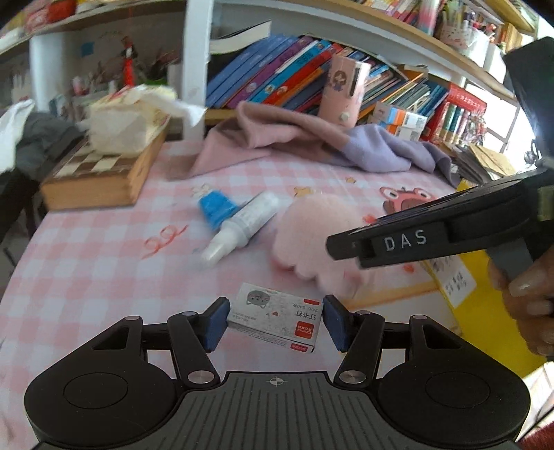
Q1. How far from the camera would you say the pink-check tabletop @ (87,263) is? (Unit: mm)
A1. 218 millimetres

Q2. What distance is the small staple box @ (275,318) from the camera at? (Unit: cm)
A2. 13.5 centimetres

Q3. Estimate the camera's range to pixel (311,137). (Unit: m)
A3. 0.428 metres

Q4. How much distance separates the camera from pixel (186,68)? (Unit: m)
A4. 0.360 metres

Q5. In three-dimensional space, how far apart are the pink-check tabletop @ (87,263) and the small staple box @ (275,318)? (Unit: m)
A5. 0.218 metres

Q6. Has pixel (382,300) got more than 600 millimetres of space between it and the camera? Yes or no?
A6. No

